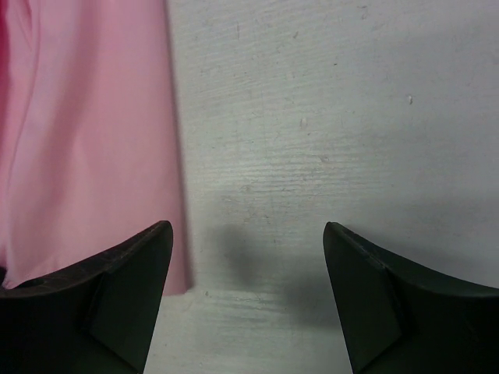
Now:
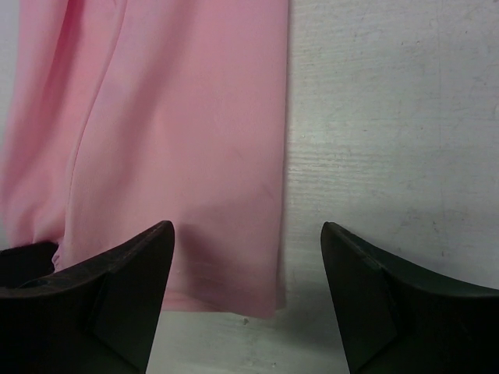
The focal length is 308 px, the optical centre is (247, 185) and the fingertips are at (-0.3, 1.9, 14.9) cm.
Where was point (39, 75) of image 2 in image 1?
out of view
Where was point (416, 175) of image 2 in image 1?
[252, 180]
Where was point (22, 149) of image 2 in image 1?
out of view
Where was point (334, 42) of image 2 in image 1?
[187, 78]
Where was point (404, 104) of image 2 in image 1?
[239, 124]
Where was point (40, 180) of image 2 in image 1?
out of view
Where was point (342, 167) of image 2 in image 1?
[200, 179]
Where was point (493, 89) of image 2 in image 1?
[298, 106]
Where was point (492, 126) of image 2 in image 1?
[300, 136]
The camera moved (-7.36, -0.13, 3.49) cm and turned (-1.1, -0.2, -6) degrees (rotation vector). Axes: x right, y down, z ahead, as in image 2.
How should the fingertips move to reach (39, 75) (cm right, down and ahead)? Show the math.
Match in image 1: out of view, so can't triangulate
Depth by eye: about 20.7 cm
Right of the camera: about -14.2 cm
Down from the camera: about -7.6 cm
Offset = (right, down, depth) - fingertips = (-14.2, -7.6, 20.7) - (-0.3, 1.9, 14.9) = (-13.9, -9.5, 5.8) cm
Between the fingers? no
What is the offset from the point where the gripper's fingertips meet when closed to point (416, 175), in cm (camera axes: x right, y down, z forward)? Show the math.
Match in image 1: (252, 180)
Lens distortion: small
With the camera's turn undone = (252, 180) rotated by (1.1, 0.2, 6) degrees = (254, 175)
Parallax in x = 254 - 416 = -162 px
Pixels from centre = 254 - 247 = 7 px
Depth = (focal length * move right - pixels from centre * move ahead) / parallax = (308 * (-7.36) - 7 * 3.49) / (-162) = (-2266.88 - 24.43) / (-162) = -2291.31 / (-162) = 14.1 cm
Right of the camera = (x - centre x) * depth / focal length = (416 - 247) * 14.1 / 308 = 7.7 cm
Down from the camera = (y - centre y) * depth / focal length = (175 - 185) * 14.1 / 308 = -0.5 cm
Offset = (right, down, depth) - fingertips = (7.7, -0.5, 14.1) - (-0.3, 1.9, 14.9) = (8.0, -2.4, -0.8) cm
Between the fingers? no
